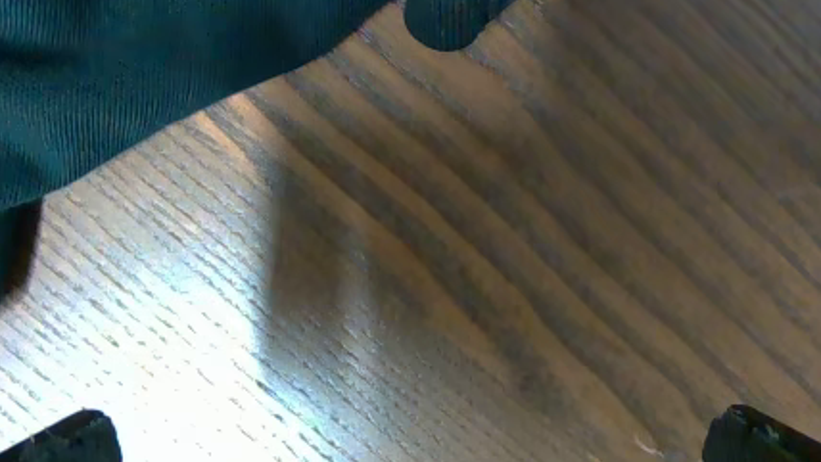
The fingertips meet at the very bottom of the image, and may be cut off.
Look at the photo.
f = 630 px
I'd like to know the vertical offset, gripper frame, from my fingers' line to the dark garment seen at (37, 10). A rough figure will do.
up: 0.06m
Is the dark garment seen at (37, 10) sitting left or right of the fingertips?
left
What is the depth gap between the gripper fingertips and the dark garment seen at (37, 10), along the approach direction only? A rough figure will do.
0.06m
